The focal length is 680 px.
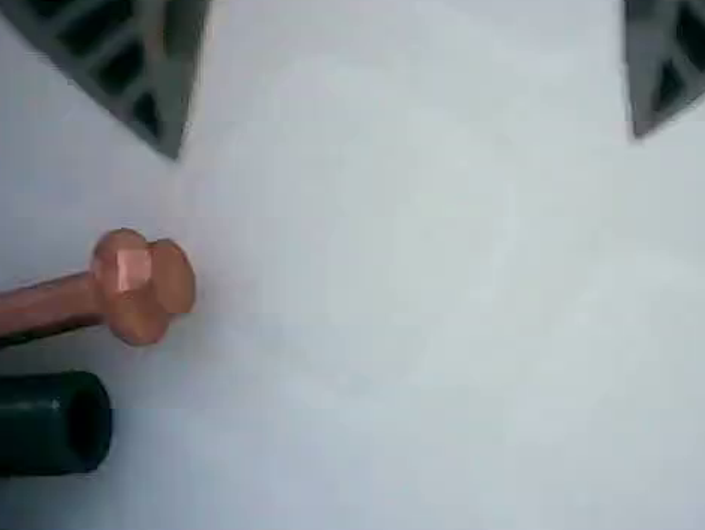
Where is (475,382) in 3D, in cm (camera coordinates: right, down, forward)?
(4.5, 4.3, 25.0)

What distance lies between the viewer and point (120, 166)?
0.740 ft

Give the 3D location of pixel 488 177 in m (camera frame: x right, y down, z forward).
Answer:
(0.049, -0.032, 0.243)

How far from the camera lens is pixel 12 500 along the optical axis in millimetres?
230

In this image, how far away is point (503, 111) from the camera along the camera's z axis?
241 mm

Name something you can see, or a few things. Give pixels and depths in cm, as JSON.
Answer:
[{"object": "black sleeve", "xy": [15, 424], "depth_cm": 18.7}]

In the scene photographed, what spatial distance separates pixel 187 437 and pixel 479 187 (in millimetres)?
134

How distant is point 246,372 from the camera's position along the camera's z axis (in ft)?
0.780

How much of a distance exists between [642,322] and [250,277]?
0.486 feet

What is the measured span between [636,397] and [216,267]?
0.543 ft

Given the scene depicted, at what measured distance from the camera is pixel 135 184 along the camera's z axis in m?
0.227

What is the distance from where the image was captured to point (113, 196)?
0.742 feet

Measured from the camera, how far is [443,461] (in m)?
0.251

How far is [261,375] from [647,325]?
0.480 feet

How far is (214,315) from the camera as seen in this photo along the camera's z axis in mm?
234
